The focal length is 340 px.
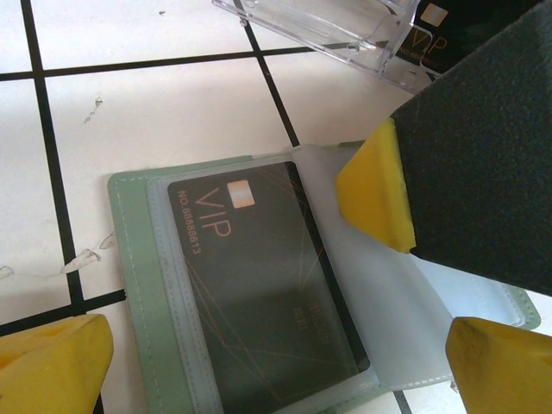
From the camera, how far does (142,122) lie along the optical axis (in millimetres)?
145

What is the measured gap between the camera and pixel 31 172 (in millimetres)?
126

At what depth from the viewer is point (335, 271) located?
13.1 centimetres

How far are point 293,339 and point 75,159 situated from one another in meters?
0.107

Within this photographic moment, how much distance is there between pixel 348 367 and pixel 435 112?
89 millimetres

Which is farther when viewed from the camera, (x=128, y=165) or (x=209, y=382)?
(x=128, y=165)

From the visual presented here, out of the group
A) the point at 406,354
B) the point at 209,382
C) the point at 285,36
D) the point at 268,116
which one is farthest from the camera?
the point at 285,36

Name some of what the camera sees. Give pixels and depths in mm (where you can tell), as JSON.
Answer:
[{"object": "loose translucent sleeve pages", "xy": [405, 293], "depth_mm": 137}, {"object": "clear stand", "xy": [319, 26]}, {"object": "pale green card holder", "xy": [128, 259], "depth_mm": 119}]

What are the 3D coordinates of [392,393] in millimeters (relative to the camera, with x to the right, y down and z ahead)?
(44, 69, 126)

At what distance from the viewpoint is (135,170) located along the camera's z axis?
0.137 meters

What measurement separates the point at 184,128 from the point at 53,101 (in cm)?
5.3

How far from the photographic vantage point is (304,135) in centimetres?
16.2

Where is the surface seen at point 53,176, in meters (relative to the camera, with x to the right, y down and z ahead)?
(-0.084, -0.012, 0.128)

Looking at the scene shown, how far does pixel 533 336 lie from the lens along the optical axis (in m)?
0.076

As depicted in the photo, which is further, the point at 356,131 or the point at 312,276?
the point at 356,131

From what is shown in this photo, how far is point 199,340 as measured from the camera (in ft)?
0.365

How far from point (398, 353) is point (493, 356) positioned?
55 millimetres

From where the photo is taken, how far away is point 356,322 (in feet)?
0.416
